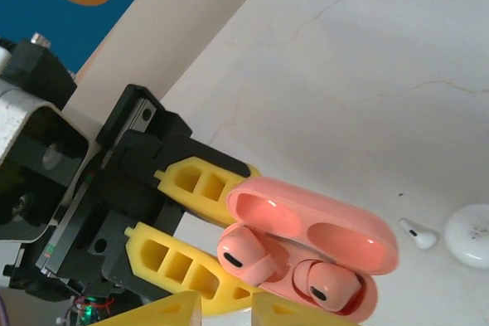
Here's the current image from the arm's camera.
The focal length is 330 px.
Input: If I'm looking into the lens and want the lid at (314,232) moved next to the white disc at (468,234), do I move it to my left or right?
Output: Left
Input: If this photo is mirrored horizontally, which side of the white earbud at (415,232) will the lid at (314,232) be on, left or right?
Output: Right
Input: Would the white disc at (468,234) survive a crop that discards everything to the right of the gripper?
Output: No
